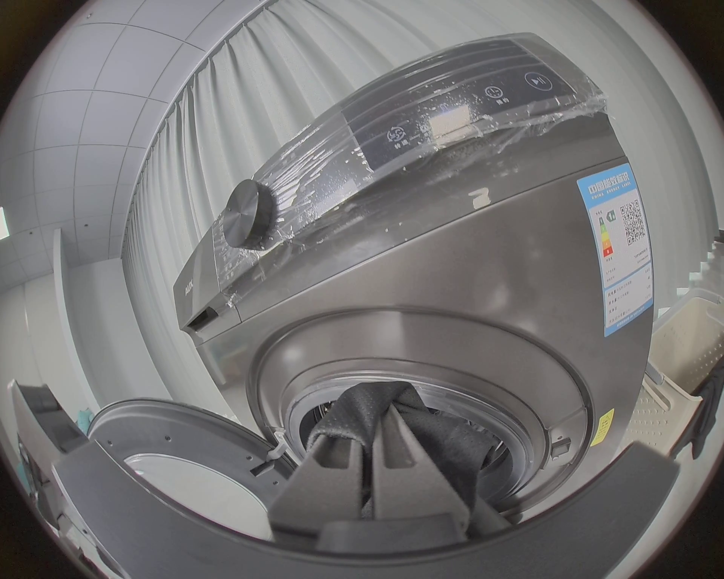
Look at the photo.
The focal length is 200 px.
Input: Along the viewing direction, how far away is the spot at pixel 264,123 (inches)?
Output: 26.1 in
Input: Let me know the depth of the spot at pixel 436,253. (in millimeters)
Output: 112 mm
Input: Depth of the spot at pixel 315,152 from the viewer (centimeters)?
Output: 12.3 cm
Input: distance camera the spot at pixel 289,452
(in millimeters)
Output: 261 mm
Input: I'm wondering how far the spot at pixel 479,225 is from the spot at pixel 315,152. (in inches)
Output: 4.8 in
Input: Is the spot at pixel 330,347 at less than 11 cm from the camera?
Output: No
